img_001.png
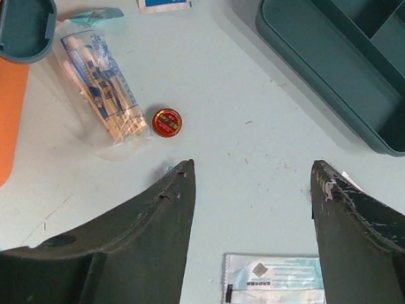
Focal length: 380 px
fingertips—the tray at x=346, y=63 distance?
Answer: 29.2 cm
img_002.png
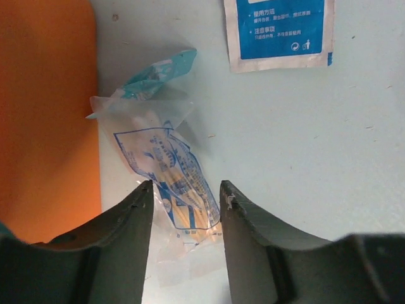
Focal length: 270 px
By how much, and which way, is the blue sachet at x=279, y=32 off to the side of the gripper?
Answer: 4.4 cm right
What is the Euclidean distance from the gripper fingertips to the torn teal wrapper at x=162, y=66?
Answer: 6.6 cm
